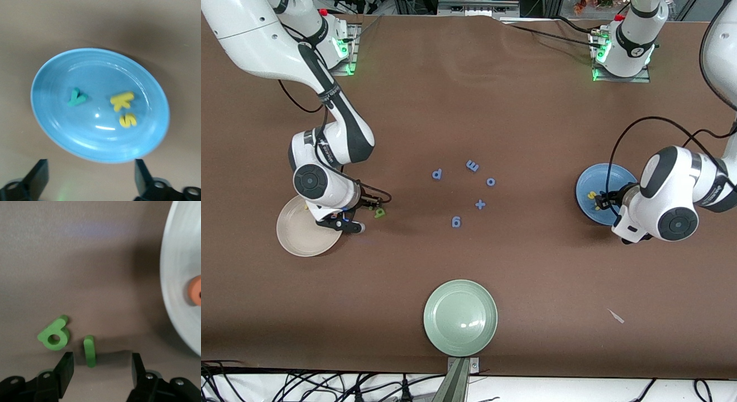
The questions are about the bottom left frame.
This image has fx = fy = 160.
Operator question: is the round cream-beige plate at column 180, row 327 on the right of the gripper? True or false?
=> true
